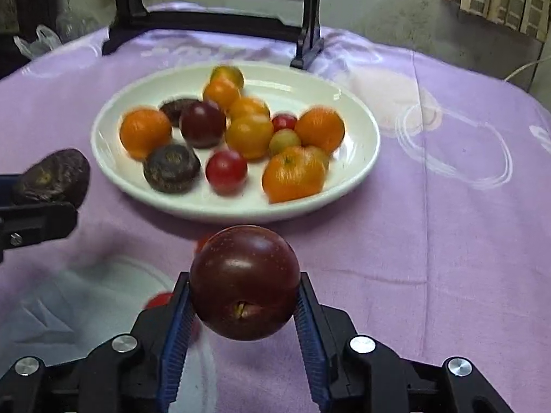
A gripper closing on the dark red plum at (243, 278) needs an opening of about 3.5 centimetres.
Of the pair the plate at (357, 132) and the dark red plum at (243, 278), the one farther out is the plate.
